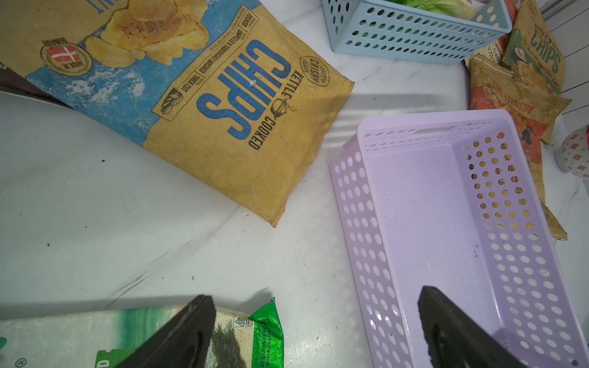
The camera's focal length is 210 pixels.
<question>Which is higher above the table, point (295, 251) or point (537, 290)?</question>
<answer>Point (537, 290)</answer>
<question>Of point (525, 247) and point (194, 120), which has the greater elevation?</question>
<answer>Point (525, 247)</answer>
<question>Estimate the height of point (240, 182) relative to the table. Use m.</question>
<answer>~0.021 metres</answer>
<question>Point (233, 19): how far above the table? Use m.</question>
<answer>~0.015 metres</answer>
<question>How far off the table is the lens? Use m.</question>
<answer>~0.222 metres</answer>
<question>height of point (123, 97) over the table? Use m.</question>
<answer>~0.019 metres</answer>
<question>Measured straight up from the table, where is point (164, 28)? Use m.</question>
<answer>~0.015 metres</answer>
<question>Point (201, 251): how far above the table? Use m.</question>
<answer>~0.000 metres</answer>
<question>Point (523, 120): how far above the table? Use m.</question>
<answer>~0.019 metres</answer>
